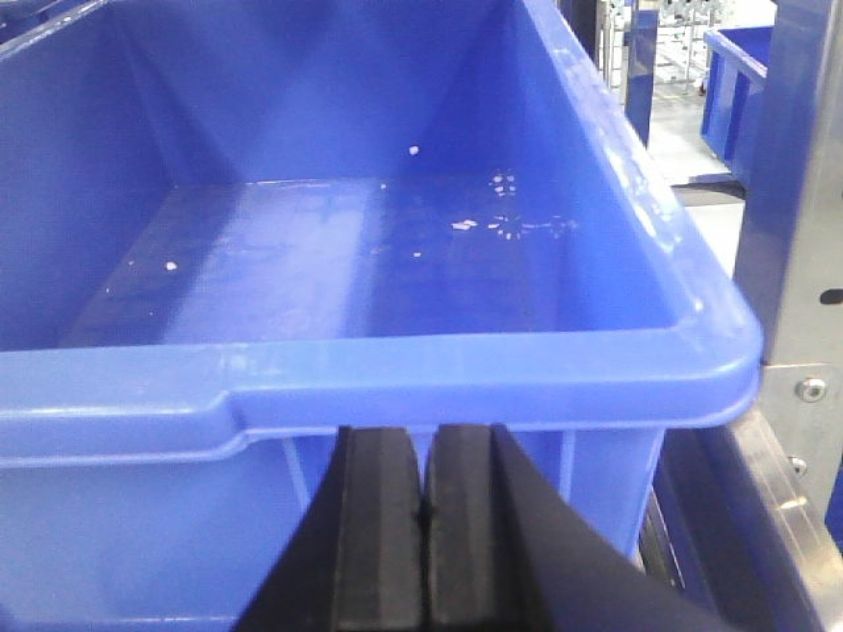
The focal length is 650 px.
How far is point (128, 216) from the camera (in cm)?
52.2
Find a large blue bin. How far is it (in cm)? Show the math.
Pixel: (739, 49)
Opposite edges: (734, 175), (738, 29)
Span in the image = √((738 - 734)² + (175 - 29)²) = 146 px
True span ≈ 20.8 cm
Distance = focal length · true span / span in the image = 650 · 20.8 / 146 = 92.6 cm
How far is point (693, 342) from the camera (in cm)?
14.3
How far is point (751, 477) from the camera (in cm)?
28.4
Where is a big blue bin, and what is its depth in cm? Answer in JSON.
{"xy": [294, 217], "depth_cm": 54.4}
